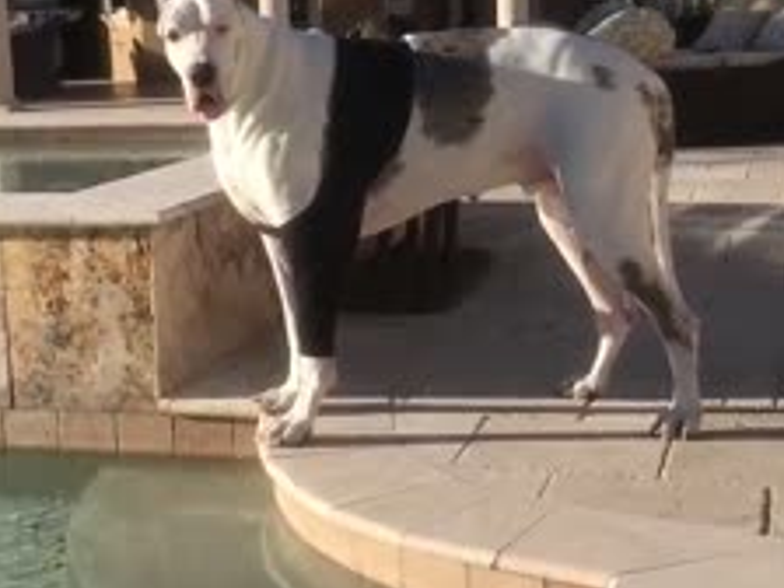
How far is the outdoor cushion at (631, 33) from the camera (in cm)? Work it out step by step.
Edge pixels: (602, 17), (674, 51)
Real size ≈ 33.3 cm
Apparent size = √((674 - 602)² + (51 - 17)²) = 80 px
Focal length ≈ 1640 px
Depth = focal length × real size / apparent size = 1640 × 33.3 / 80 = 682.6 cm
